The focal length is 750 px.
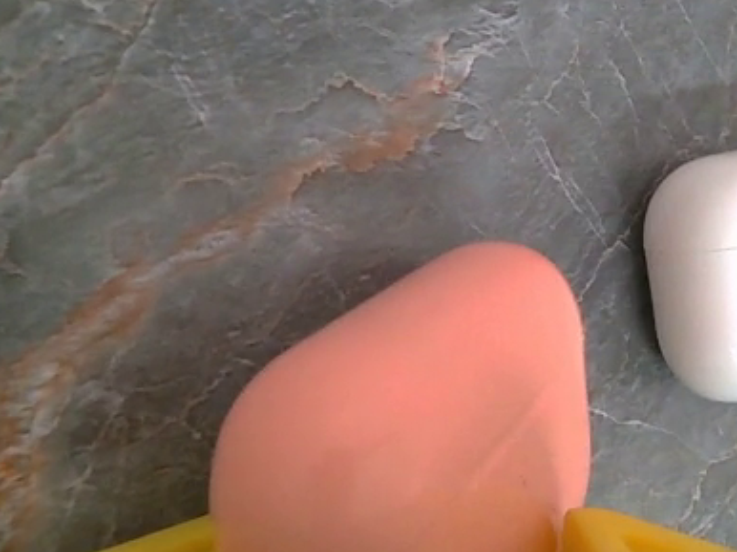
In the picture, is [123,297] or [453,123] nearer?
[123,297]

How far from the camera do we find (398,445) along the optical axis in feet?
0.21

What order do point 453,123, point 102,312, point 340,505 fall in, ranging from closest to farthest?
point 340,505
point 102,312
point 453,123

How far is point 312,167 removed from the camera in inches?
3.94

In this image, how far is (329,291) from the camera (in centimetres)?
10.2

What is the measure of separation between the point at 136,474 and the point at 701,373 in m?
0.09

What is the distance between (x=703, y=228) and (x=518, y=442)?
0.06 meters

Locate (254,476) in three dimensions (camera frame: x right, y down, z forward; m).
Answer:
(-0.009, 0.016, 0.062)

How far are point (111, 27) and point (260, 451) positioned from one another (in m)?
0.05

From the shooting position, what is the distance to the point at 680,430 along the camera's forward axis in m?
0.14

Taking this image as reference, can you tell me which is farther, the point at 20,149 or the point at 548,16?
the point at 548,16

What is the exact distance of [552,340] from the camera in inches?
3.41

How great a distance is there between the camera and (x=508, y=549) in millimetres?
76

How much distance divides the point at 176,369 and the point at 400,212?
3.8 cm

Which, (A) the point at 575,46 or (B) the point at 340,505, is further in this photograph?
(A) the point at 575,46

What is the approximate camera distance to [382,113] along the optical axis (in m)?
0.11

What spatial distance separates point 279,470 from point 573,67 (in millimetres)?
93

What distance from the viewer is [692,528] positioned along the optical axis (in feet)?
0.47

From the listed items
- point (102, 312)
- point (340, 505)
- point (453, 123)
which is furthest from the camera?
point (453, 123)

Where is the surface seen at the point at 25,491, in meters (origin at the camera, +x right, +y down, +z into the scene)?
(-0.037, 0.023, 0.082)

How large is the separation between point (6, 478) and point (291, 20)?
6.4cm

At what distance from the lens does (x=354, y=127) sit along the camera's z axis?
0.10 meters

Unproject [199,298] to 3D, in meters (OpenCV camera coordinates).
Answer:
(-0.020, 0.003, 0.092)
